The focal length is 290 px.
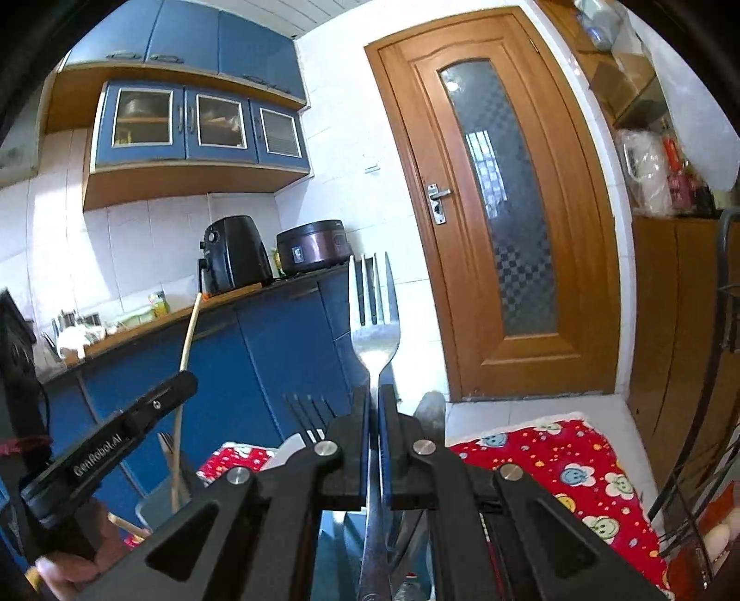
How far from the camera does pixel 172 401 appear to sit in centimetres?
14.2

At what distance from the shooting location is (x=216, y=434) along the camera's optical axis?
0.61 meters

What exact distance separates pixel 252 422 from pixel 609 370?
144.2cm

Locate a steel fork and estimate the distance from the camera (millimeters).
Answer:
(375, 344), 131 millimeters

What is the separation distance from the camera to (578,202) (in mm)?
840

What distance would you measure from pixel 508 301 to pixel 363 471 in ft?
3.99

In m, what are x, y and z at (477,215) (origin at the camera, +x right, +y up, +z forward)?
(0.443, 0.442, 1.072)

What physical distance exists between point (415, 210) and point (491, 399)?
3.180 feet

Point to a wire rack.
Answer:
(702, 413)

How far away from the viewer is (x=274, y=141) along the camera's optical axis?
109.9cm

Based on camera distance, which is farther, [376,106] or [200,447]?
[376,106]

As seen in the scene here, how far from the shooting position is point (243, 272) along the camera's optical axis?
91.7 centimetres

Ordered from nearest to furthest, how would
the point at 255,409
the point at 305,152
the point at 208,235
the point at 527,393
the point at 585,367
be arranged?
1. the point at 255,409
2. the point at 208,235
3. the point at 585,367
4. the point at 527,393
5. the point at 305,152

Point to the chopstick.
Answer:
(188, 333)

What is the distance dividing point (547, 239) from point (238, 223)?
3.958 feet

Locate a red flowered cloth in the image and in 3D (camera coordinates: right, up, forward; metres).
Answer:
(569,467), at (0.207, -0.153, 0.213)

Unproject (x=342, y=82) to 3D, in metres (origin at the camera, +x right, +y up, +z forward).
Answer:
(-0.151, 1.257, 1.092)

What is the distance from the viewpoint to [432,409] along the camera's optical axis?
10.7 centimetres

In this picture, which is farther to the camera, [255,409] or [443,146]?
[443,146]

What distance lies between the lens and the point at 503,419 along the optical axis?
112.9 centimetres

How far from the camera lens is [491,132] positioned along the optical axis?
0.92m
